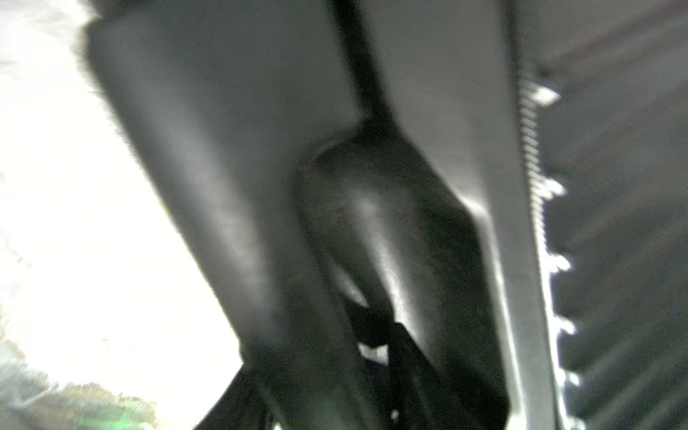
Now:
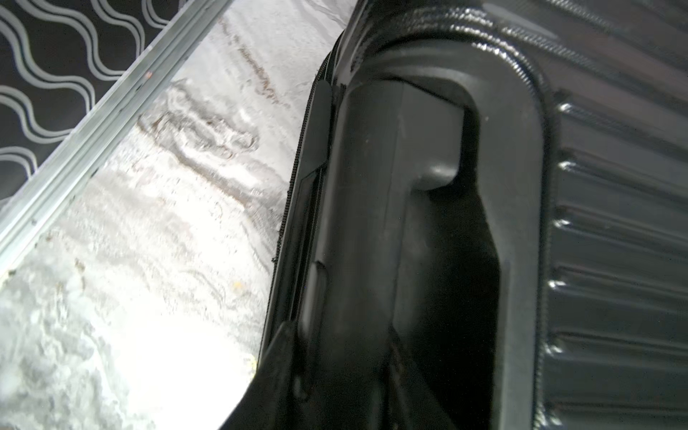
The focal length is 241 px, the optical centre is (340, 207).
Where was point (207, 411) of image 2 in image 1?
[142, 252]
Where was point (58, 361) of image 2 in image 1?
out of view
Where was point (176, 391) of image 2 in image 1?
[101, 228]
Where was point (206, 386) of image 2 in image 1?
[138, 226]
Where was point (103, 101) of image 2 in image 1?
out of view
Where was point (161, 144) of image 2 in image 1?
out of view
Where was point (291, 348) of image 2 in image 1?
on the gripper
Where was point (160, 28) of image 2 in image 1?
out of view
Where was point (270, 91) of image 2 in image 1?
out of view
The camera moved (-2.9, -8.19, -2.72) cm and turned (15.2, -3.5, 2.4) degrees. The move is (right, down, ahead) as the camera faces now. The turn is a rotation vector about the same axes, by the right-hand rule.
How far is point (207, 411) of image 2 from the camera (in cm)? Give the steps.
In image 1: (142, 252)
Lens distortion: small, but non-square pixels can throw off triangulation
Estimated depth: about 22.2 cm
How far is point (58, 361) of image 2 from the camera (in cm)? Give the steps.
In image 1: out of view, so can't triangulate
Estimated depth: about 20.0 cm
